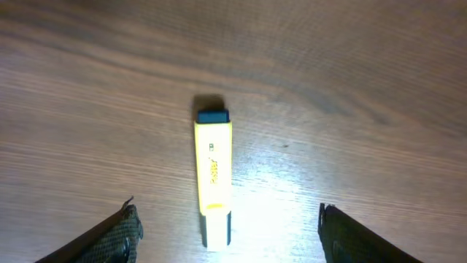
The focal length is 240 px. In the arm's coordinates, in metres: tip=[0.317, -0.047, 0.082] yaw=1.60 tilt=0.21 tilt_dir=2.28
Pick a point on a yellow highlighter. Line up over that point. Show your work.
Yellow highlighter: pixel (213, 124)
Where the gripper would land: (214, 149)
Offset right in the picture ≈ -0.001 m
Offset up in the picture ≈ 0.019 m
Picture right, in the arm's axes = (cos(yaw), sin(yaw)) = (cos(1.60), sin(1.60)) = (-0.029, 1.000)
Picture up, in the arm's axes = (-sin(yaw), cos(yaw)) = (-1.000, -0.029)
Move = offset right * picture right + offset up * picture up = -0.001 * (-0.029, 1.000) + 0.019 * (-1.000, -0.029) = (-0.019, -0.002) m
New position = tip + move = (0.317, -0.047) + (-0.019, -0.002) = (0.298, -0.049) m
Distance to move = sqrt((-0.019)^2 + (-0.002)^2) = 0.019 m
Already lined up (within 0.02 m)? 0.019 < 0.02, so yes
